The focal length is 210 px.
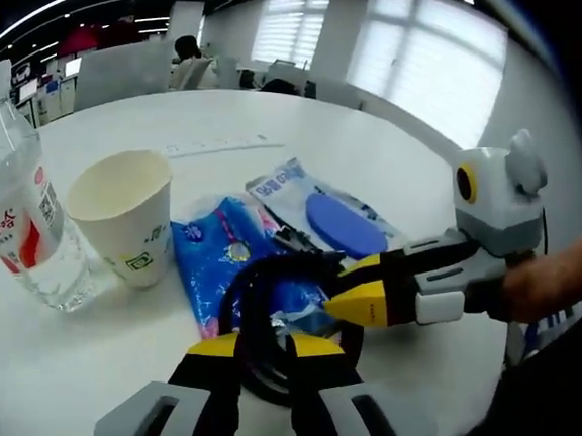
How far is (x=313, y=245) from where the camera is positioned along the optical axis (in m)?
0.20

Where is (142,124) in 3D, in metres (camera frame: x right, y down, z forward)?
(-0.333, -0.225, 0.374)

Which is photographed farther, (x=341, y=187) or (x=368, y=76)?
(x=368, y=76)

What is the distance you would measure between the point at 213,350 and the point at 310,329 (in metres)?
0.08

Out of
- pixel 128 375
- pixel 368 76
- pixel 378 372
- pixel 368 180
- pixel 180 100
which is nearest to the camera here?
pixel 128 375

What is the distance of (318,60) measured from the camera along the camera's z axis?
2403 millimetres

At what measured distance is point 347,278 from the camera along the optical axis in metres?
0.17

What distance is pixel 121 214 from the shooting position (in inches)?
3.28

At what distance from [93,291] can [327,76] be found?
10.158ft

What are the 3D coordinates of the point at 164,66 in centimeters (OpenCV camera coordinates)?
(-55.2, -71.8, 66.9)

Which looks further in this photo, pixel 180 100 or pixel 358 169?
pixel 180 100

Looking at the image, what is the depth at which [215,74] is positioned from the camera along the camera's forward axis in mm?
1590

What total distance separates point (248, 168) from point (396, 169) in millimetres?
373

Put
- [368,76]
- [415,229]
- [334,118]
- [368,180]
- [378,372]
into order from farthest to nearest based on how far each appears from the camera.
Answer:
[368,76], [334,118], [368,180], [415,229], [378,372]

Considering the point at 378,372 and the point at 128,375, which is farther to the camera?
the point at 378,372

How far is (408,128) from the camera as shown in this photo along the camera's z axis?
1847 millimetres

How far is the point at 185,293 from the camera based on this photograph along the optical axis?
0.493ft

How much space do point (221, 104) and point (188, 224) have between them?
52.1 centimetres

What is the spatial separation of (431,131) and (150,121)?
223.9 cm

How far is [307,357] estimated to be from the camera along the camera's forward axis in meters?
0.08

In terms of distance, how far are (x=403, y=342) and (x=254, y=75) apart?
2.92m

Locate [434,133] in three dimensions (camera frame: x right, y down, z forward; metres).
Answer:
(1.428, -0.851, 1.645)

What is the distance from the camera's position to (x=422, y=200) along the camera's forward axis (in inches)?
15.57
